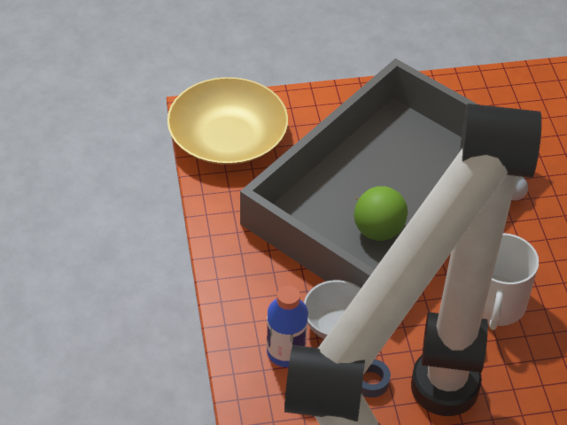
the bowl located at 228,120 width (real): 0.19 metres
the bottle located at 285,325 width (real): 0.05 metres
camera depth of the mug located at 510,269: 1.83 metres
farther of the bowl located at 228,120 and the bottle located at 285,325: The bowl
